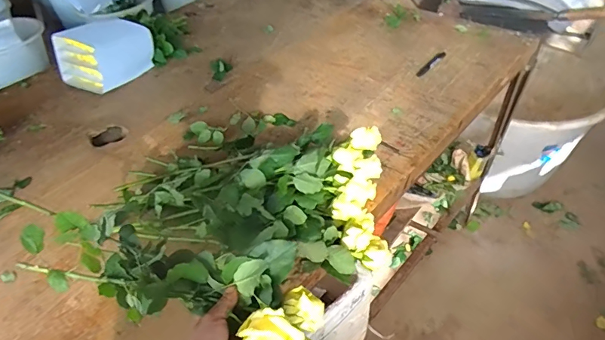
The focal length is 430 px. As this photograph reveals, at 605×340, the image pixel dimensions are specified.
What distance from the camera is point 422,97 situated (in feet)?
3.692

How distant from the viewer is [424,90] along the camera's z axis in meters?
1.145

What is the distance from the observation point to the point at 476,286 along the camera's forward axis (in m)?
1.655

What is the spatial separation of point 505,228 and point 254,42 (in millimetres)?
1275

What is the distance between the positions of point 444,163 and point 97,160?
47.49 inches

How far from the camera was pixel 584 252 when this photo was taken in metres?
1.757

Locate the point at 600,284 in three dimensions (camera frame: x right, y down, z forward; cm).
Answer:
(108.5, 42.5, 165.1)

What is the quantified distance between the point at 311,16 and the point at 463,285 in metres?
1.122

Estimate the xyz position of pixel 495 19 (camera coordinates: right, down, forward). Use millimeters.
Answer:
(585, -457, 1406)

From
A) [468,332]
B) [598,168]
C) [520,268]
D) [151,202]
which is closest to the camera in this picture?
[151,202]

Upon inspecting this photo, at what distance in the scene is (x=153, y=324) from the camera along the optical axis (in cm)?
66.2

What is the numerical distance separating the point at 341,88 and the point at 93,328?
0.827 m

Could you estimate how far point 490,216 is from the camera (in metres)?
1.886

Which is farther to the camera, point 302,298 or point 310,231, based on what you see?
point 310,231

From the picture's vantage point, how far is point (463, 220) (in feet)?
6.049

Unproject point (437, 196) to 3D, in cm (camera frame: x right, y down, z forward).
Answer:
(47.9, 9.7, 157.6)

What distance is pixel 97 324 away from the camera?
2.200 feet

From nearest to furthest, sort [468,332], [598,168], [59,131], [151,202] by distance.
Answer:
[151,202] → [59,131] → [468,332] → [598,168]

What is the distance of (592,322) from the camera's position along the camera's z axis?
1.538m

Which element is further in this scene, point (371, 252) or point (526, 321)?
point (526, 321)

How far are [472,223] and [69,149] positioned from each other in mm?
1556

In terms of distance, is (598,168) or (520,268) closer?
(520,268)

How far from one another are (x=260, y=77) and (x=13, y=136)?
0.697 meters
